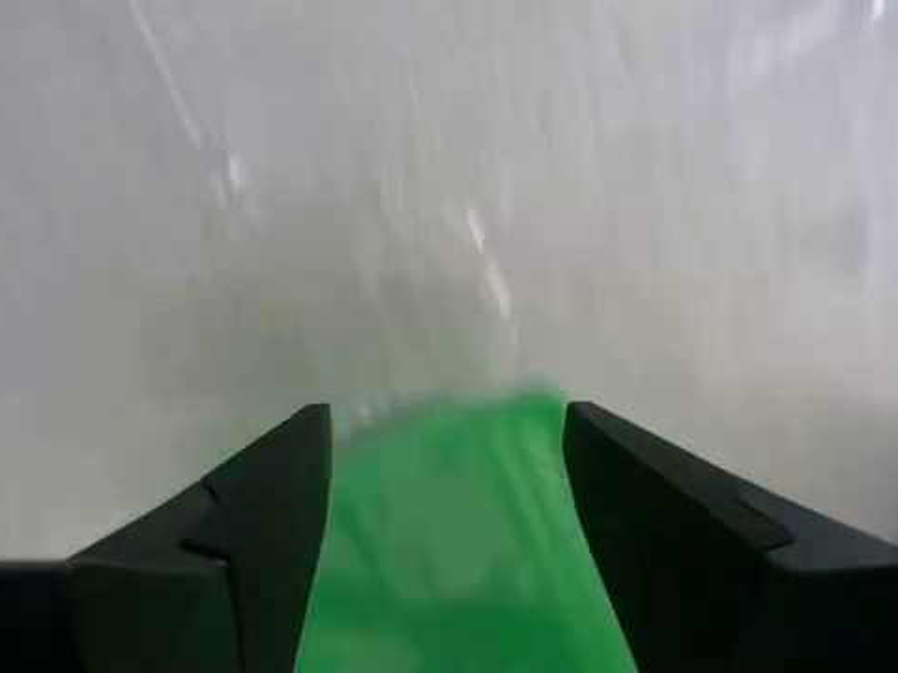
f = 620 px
Query: Figure out if the end effector must move up or down in its own image frame to point at the green basket at [448, 533].
Result: Down.
Query: Find the depth of the green basket at [448, 533].
Result: 20.0 centimetres.
